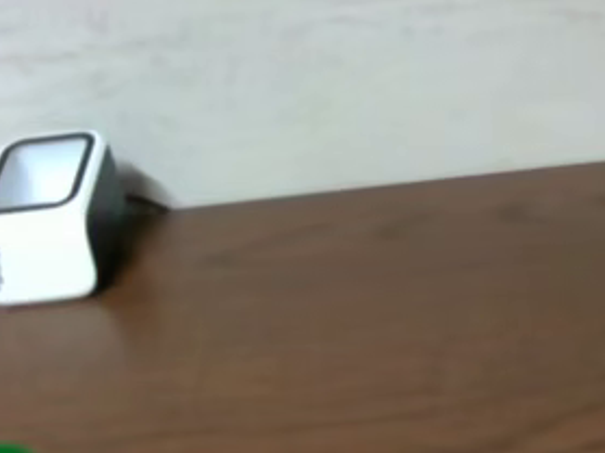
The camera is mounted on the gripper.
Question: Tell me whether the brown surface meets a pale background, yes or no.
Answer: Yes, it does.

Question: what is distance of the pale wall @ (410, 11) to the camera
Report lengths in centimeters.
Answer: 55.5 cm

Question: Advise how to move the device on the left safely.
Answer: Grip its sides gently and avoid tugging the cable.

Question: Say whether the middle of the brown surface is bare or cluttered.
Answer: Bare

